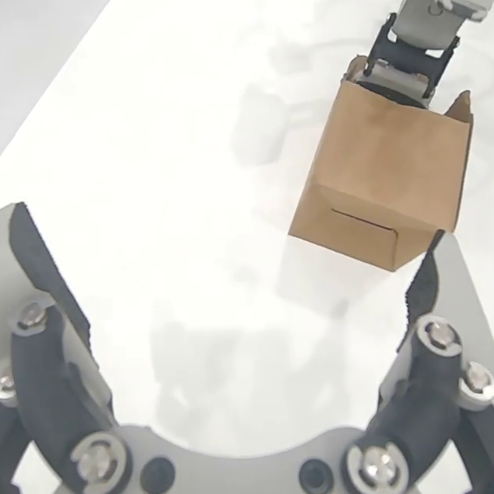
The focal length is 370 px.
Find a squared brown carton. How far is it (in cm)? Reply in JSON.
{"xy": [389, 166], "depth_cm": 20.4}
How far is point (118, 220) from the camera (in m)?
0.272
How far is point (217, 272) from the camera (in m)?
0.258
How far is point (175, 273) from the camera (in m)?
0.257
